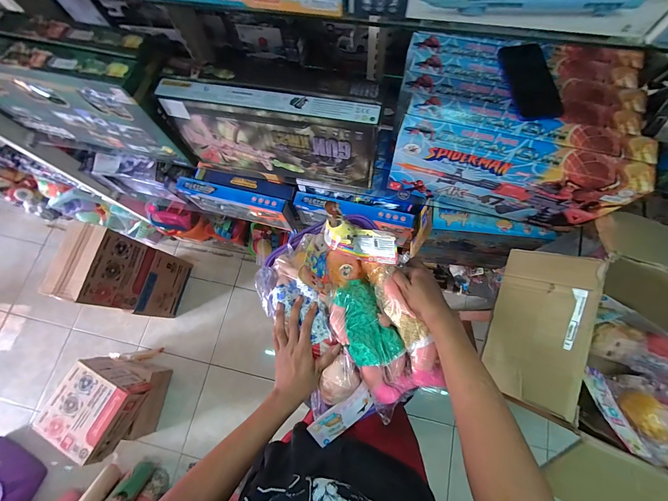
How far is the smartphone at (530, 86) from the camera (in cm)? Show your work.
Edges: (516, 45), (544, 119)
True span parallel to the image plane ≈ 14.2 cm
Apparent span = √((544 − 516)² + (119 − 45)²) = 79 px
Focal length ≈ 290 px
Distance = focal length × true span ÷ apparent span = 290 × 14.2 ÷ 79 = 52.1 cm
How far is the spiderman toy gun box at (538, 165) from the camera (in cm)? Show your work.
Edges: (396, 137), (650, 192)
True span parallel to the image plane ≈ 51.9 cm
Apparent span = √((650 − 396)² + (192 − 137)²) = 260 px
Distance = focal length × true span ÷ apparent span = 290 × 51.9 ÷ 260 = 57.9 cm
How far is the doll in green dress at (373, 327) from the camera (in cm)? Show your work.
Edges: (326, 257), (400, 397)
True span parallel to the image plane ≈ 30.7 cm
Apparent span = √((400 − 326)² + (397 − 257)²) = 158 px
Distance = focal length × true span ÷ apparent span = 290 × 30.7 ÷ 158 = 56.3 cm
